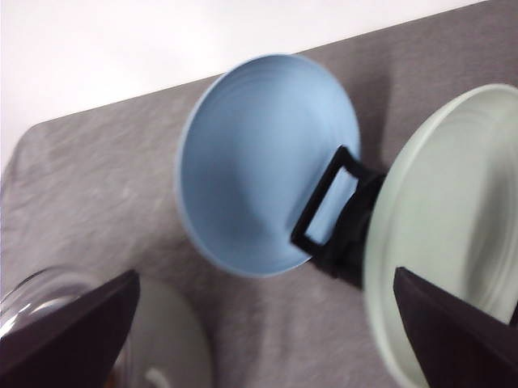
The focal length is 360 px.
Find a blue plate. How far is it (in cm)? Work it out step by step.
Location: (265, 131)
Edge pixels: (213, 261), (310, 61)
Span in pixels = √((310 − 213)² + (261 − 61)²) = 222 px
Actual span ≈ 19.7 cm
Depth = focal length × actual span / span in pixels = 360 × 19.7 / 222 = 31.9 cm
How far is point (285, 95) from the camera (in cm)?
34.0
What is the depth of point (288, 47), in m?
0.541
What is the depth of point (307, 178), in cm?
37.2
